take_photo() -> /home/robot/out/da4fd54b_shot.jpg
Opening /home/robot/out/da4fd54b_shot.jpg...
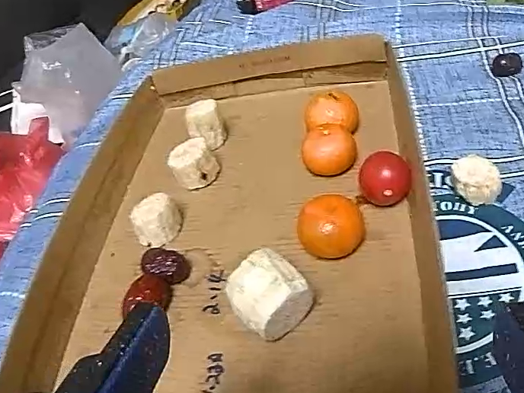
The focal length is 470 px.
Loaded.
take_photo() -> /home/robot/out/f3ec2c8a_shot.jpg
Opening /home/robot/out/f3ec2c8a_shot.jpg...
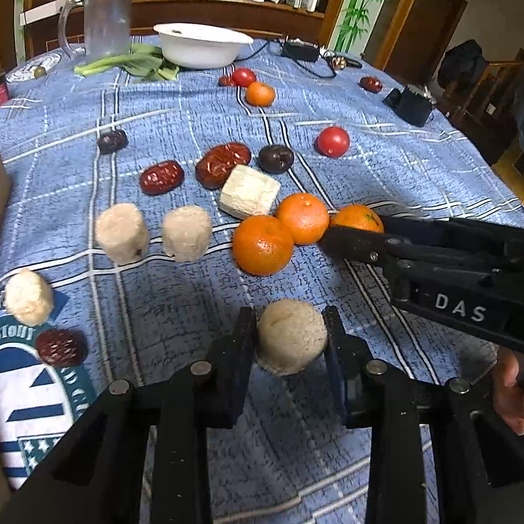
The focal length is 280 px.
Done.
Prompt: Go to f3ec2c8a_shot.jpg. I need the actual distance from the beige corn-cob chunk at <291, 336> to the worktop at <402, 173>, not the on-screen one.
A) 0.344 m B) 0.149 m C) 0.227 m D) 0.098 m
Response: C

